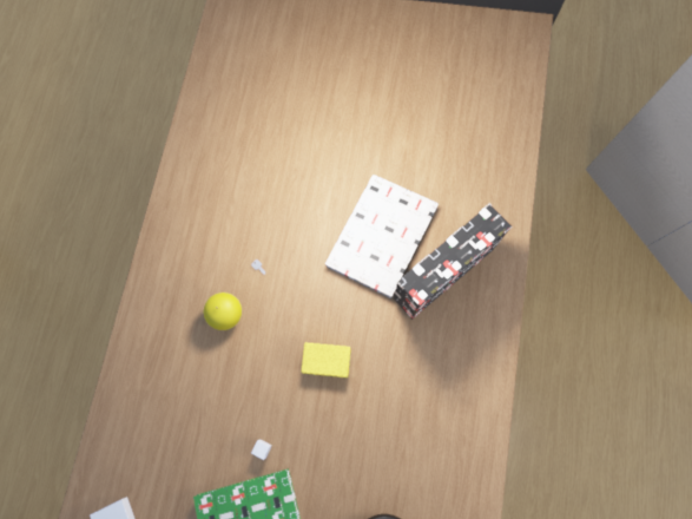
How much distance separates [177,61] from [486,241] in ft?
6.485

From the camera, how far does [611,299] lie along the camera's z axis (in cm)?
197.3

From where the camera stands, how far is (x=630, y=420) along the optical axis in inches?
72.71

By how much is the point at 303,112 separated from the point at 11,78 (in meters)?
1.964

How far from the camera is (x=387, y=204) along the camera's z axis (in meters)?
1.105

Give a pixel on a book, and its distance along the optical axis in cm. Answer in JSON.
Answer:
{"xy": [248, 518], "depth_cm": 93.9}

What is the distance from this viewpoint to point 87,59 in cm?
238.7

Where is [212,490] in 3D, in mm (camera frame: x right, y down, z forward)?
(-265, 459, 976)

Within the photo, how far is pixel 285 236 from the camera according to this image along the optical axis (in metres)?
1.119

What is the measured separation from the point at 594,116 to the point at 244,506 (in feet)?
6.786

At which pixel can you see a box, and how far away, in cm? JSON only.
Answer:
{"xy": [450, 261], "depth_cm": 92.7}

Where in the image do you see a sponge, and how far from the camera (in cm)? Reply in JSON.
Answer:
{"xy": [325, 360], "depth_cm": 100.8}

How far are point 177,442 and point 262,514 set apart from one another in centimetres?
22.7

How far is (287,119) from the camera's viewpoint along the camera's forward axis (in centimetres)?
119.9

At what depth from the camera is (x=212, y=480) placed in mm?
982

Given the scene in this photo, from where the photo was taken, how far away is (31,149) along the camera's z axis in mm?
2268

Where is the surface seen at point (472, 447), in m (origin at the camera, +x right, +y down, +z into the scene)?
(0.248, 0.370, 0.981)
